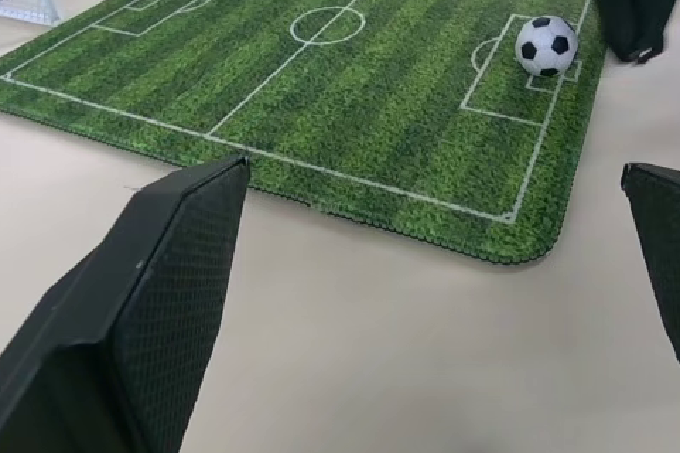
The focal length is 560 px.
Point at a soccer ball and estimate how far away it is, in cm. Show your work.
Position in the image: (546, 40)
Edge pixels: (515, 46), (577, 46)
Size in the image = 577 - 515 = 62 px
True size: about 2.2 cm
Distance from the camera = focal length * true size / size in the image = 560 * 2.2 / 62 = 19.9 cm
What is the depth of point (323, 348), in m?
0.12
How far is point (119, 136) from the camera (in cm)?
18.8
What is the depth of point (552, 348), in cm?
12.3
